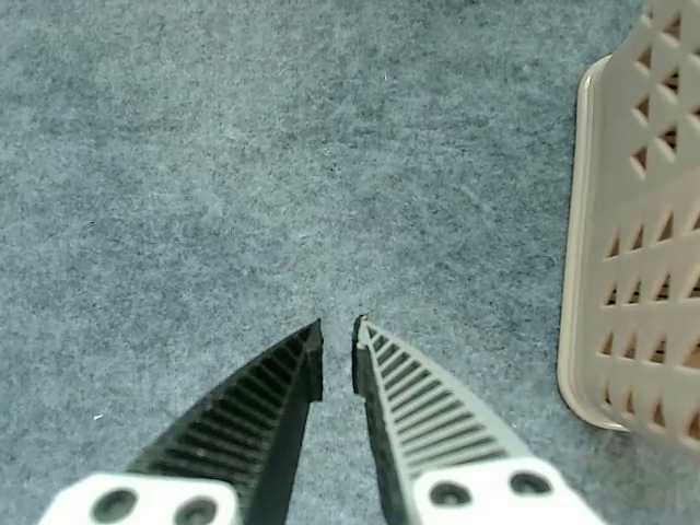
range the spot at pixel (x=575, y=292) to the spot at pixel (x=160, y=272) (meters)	0.163
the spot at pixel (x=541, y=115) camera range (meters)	0.197
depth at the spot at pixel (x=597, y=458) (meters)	0.179
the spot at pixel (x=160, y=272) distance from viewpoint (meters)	0.204
